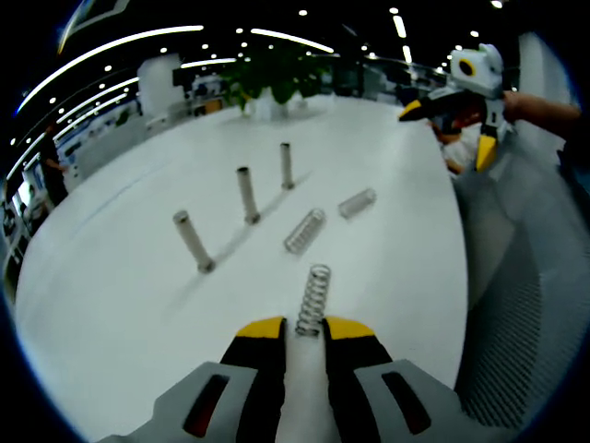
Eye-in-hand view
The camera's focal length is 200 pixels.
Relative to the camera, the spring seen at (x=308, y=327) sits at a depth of 115 millimetres.
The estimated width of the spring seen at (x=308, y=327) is 16 millimetres.
